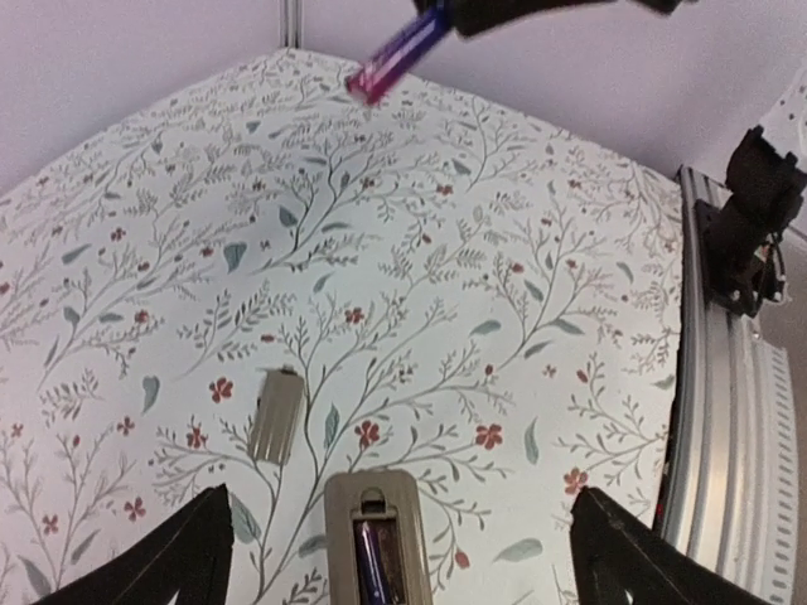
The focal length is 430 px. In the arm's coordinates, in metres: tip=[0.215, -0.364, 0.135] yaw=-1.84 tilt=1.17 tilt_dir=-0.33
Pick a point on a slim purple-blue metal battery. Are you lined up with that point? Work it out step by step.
Slim purple-blue metal battery: pixel (368, 85)
Spot straight below the gripper: (373, 561)
Error right in the picture ≈ -0.015 m
Error up in the picture ≈ 0.084 m
Picture right, in the arm's axes = (cos(yaw), sin(yaw)) = (cos(-1.84), sin(-1.84)) = (-0.266, -0.964)
Picture up, in the arm's axes = (-sin(yaw), cos(yaw)) = (0.964, -0.266)
Move = error right × picture right + error up × picture up = -0.015 × (-0.266, -0.964) + 0.084 × (0.964, -0.266) = (0.085, -0.008) m
Goal = tip + move = (0.215, -0.364) + (0.085, -0.008) = (0.300, -0.372) m
Distance to move = √(0.085² + (-0.008)²) = 0.085 m
Lined up (within 0.02 m)? 0.085 ≥ 0.02, so no
